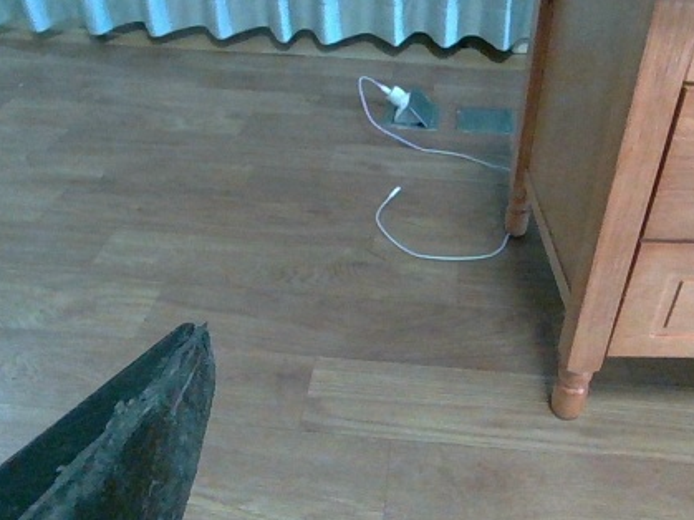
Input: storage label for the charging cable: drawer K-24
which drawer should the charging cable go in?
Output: drawer K-24
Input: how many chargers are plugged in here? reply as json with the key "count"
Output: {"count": 1}
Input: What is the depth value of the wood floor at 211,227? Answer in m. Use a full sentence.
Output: The z-distance from the camera to the wood floor at 211,227 is 1.064 m.
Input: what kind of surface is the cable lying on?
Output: a wood floor
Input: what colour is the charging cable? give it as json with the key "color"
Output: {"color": "white"}
